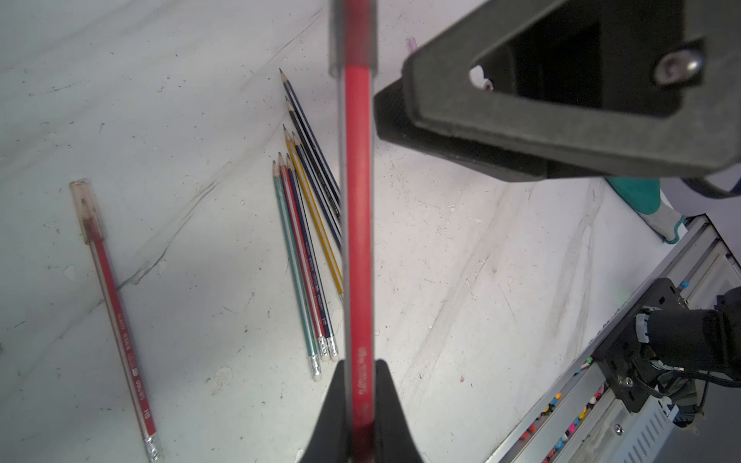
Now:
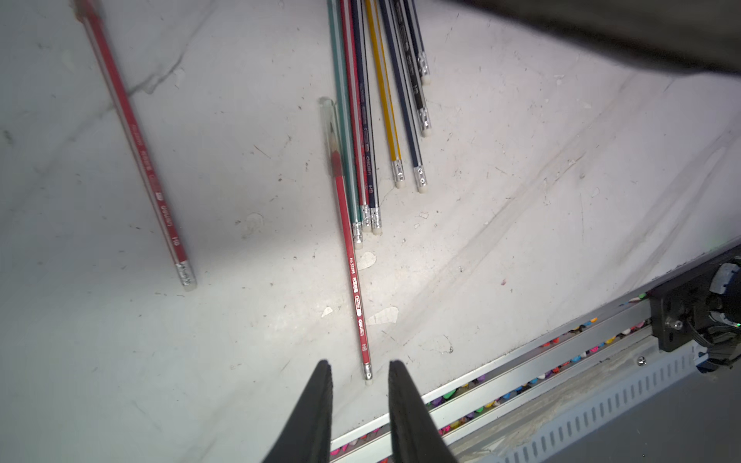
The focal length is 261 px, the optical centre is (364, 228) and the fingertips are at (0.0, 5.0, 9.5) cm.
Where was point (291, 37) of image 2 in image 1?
[251, 221]
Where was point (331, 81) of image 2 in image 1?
[283, 245]
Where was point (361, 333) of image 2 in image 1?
out of view
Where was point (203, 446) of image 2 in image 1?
out of view
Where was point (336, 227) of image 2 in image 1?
[299, 363]
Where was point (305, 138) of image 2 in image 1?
[265, 291]
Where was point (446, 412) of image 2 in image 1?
out of view
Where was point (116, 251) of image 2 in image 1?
[83, 441]
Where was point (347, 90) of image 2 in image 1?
[295, 250]
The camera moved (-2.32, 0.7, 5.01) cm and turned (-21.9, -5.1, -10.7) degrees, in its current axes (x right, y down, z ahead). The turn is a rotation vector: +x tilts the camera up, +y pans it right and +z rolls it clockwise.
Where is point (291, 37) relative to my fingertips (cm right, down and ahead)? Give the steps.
In image 1: (251, 221)
Lens distortion: small, but non-square pixels can throw off triangulation
Depth ≈ 17.1 cm
Right of the camera ≈ -4.7 cm
Down from the camera ≈ -11.7 cm
From the fingertips = (right, down, depth) − fingertips = (-4.7, -11.7, 17.1) − (0.0, 5.0, 9.5) = (-4.7, -16.7, 7.6) cm
Would the fingertips close on that exact spot? no
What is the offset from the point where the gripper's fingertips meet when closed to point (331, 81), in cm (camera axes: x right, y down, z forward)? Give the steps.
In image 1: (283, 245)
Lens distortion: small, but non-square pixels can throw off triangulation
Depth ≈ 18.0 cm
Right of the camera ≈ -2.3 cm
Down from the camera ≈ -9.5 cm
From the fingertips = (right, down, depth) − fingertips = (-2.3, -9.5, 18.0) − (0.0, 5.0, 9.5) = (-2.3, -14.5, 8.5) cm
Would the fingertips close on that exact spot? no
